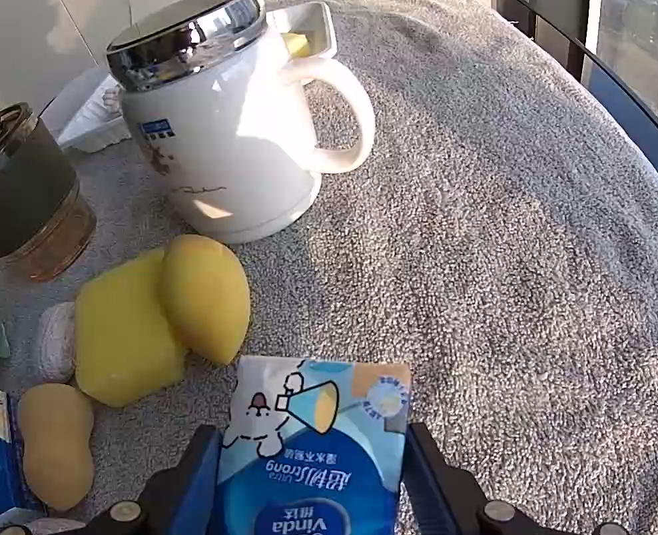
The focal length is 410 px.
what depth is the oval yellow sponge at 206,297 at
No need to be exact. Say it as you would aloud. one hundred sixty-two millimetres
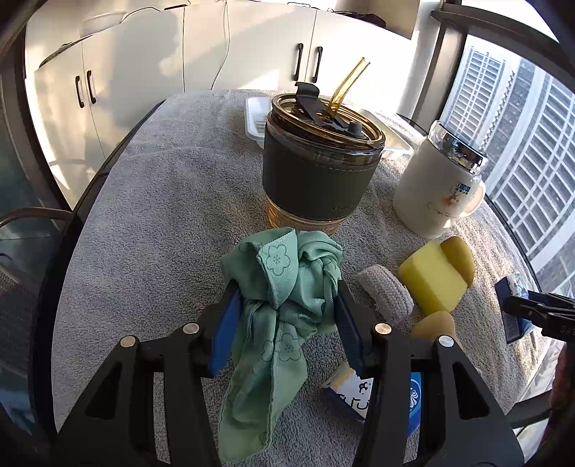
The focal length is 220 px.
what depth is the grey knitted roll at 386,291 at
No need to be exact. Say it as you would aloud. one hundred fifty-five millimetres
